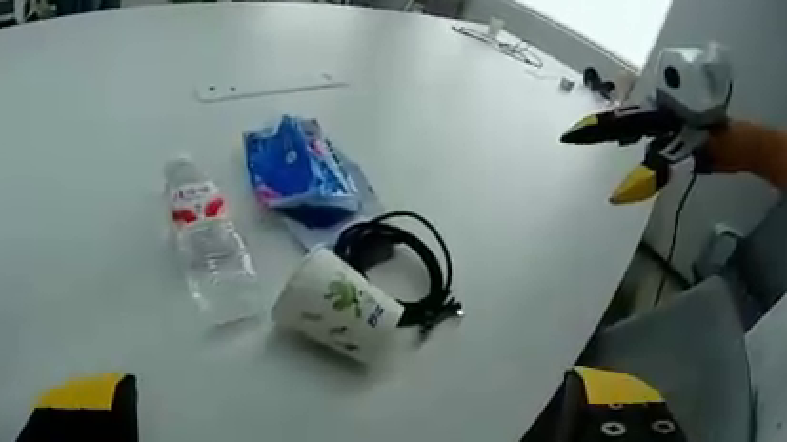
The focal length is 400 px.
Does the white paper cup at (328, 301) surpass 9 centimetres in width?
no

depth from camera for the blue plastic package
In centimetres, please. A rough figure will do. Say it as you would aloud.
forty centimetres

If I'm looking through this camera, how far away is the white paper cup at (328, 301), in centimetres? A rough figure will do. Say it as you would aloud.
twenty-seven centimetres

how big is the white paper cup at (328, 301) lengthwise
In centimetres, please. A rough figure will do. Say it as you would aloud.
eight centimetres

